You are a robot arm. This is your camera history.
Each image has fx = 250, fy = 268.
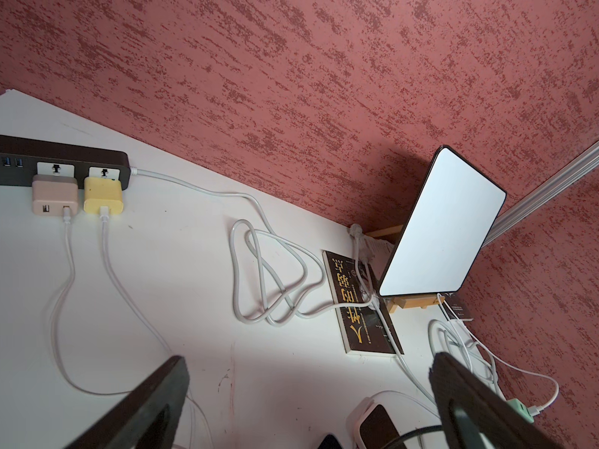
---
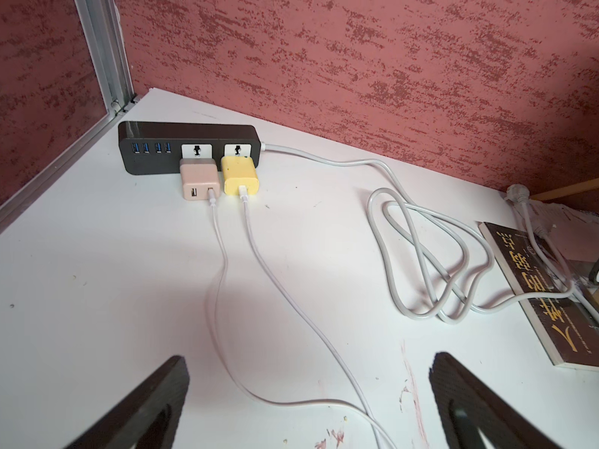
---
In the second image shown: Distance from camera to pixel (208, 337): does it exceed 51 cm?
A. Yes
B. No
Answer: B.
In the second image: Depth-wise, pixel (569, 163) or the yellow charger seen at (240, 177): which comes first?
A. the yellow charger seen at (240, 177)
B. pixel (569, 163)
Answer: A.
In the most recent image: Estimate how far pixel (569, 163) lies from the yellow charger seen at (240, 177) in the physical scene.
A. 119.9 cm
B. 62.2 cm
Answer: B.
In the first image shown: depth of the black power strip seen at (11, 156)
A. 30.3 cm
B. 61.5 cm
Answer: A.
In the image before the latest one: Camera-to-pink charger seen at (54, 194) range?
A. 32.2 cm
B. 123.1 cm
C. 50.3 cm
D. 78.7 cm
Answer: A.
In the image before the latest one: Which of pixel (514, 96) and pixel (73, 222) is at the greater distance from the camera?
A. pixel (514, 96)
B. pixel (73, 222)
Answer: A.
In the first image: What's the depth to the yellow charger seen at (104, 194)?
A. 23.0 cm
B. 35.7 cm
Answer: B.
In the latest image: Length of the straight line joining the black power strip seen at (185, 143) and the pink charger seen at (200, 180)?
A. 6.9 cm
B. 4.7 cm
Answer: B.
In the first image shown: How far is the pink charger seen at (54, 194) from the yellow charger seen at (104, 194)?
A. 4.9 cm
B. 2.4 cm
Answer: A.
